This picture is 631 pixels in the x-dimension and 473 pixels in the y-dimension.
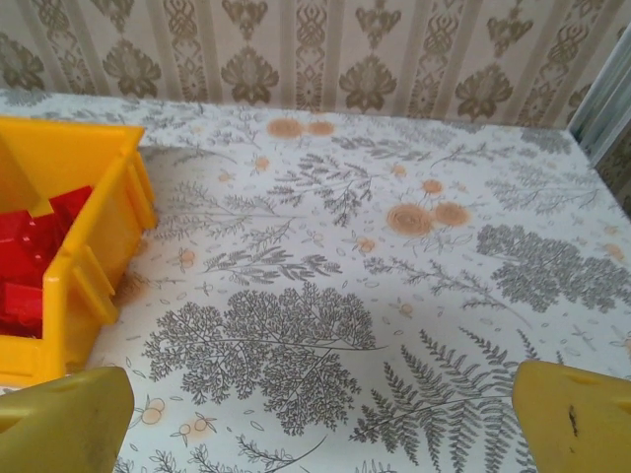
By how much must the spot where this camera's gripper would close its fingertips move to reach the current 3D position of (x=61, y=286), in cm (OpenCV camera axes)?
(-13.5, -1.0, 10.5)

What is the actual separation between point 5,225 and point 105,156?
83 millimetres

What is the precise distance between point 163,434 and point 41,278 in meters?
0.131

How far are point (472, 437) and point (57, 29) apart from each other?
557mm

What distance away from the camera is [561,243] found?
339mm

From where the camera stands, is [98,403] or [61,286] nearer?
[98,403]

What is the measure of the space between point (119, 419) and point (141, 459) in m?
0.157

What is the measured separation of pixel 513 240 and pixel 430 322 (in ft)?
0.402

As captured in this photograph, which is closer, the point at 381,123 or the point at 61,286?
the point at 61,286

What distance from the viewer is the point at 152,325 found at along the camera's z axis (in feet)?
0.873

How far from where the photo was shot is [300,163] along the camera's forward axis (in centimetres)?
39.3

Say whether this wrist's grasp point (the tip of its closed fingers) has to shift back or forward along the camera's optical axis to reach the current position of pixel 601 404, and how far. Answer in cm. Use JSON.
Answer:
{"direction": "back", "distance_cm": 2.5}

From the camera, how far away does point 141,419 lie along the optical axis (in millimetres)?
226

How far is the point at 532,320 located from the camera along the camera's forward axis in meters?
0.285

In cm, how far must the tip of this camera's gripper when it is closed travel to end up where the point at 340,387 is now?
16.4

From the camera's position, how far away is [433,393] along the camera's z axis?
0.807 ft

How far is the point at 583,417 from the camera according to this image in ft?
0.232

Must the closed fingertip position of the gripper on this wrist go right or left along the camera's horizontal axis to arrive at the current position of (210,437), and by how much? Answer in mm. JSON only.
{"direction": "left", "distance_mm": 64}

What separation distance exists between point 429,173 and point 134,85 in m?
0.370

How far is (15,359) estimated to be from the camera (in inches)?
8.02

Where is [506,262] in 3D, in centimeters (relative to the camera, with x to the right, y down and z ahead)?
(15.7, 2.2, 32.1)

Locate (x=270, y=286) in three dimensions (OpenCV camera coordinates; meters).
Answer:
(-0.036, 0.038, 0.293)

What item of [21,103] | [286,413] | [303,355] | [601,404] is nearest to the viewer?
[601,404]

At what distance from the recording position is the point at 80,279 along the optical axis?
21.3 centimetres

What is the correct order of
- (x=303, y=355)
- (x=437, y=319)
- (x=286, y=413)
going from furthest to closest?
(x=437, y=319)
(x=303, y=355)
(x=286, y=413)

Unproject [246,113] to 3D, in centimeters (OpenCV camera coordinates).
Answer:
(-8.3, -14.3, 44.8)
